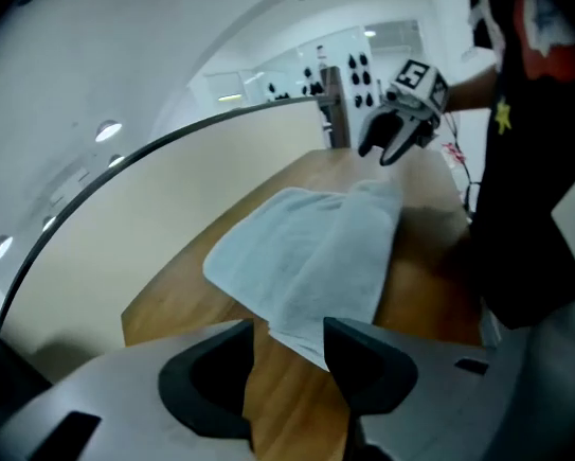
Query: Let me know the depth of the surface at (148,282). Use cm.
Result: ~32 centimeters
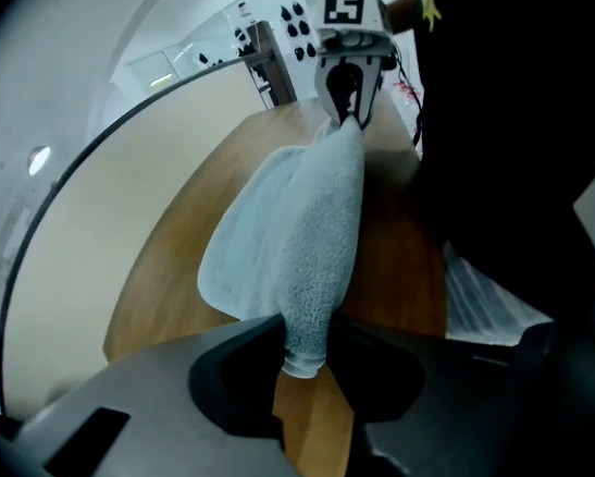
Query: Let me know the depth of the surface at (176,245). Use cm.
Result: ~28 centimeters
